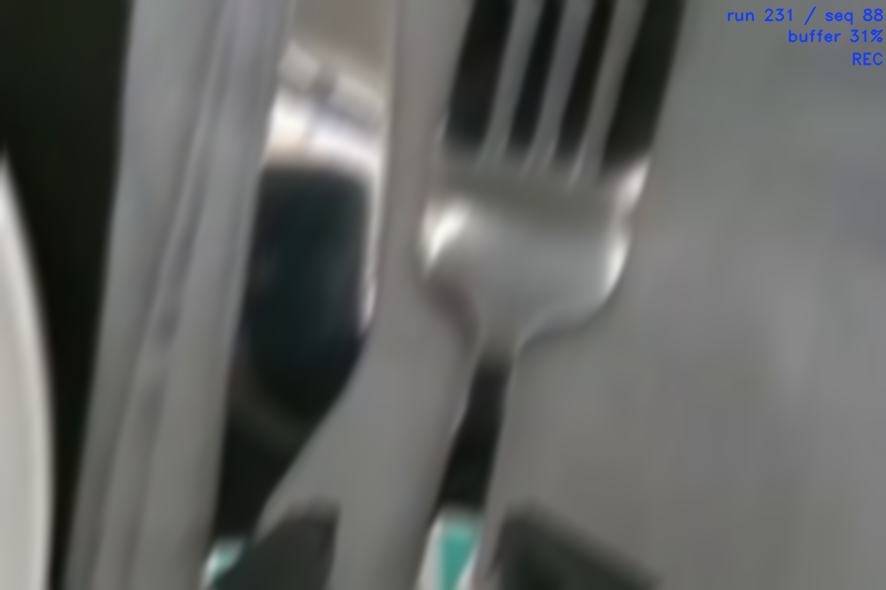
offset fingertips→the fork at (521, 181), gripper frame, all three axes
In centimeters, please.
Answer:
Head 1.3 cm right, 4.4 cm up and 2.7 cm forward.
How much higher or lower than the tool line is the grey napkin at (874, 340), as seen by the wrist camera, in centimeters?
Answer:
Offset is 2.5 cm up.
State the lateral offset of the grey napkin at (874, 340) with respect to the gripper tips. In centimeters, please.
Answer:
Should be 6.0 cm right.
